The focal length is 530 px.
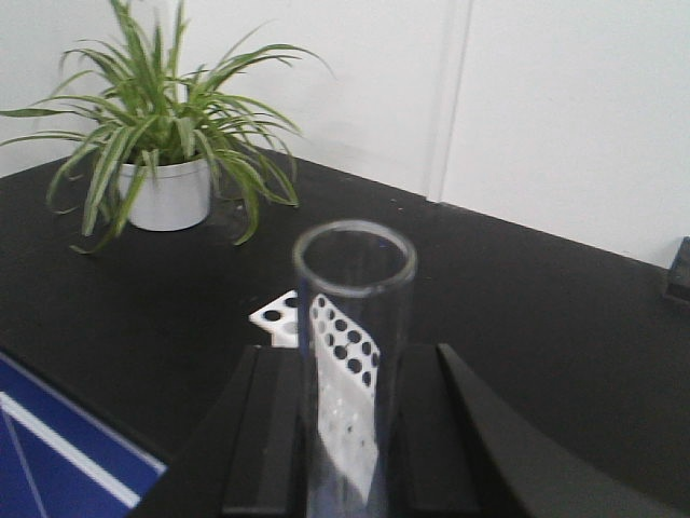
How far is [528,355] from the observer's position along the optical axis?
70.5cm

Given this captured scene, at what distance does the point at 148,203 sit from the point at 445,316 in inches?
19.99

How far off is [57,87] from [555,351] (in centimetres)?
106.2

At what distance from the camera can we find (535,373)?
2.220ft

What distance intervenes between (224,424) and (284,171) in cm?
110.4

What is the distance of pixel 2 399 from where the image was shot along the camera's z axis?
868 mm

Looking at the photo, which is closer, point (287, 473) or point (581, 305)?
point (287, 473)

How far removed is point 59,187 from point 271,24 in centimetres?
53.9

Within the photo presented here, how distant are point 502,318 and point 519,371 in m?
0.105

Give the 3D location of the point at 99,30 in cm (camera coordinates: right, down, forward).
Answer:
(-52.3, -45.4, 114.6)

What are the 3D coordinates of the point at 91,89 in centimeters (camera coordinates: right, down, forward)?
(-55.4, -33.7, 117.3)

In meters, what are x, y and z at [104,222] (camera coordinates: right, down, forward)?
(-0.418, -0.036, 0.932)

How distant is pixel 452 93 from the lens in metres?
0.981

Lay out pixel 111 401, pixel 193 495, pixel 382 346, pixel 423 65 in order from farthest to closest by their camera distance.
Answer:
pixel 423 65 → pixel 111 401 → pixel 382 346 → pixel 193 495

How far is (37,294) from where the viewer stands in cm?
75.5

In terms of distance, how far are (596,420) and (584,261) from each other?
1.200ft

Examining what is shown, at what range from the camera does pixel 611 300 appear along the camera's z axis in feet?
2.702

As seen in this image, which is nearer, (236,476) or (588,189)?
(236,476)

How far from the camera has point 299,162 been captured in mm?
1222

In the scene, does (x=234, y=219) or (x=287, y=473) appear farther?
(x=234, y=219)

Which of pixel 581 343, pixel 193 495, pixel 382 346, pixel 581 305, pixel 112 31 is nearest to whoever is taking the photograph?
pixel 193 495

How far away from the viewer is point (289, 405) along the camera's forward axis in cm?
9.4

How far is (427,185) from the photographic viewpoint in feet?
3.586
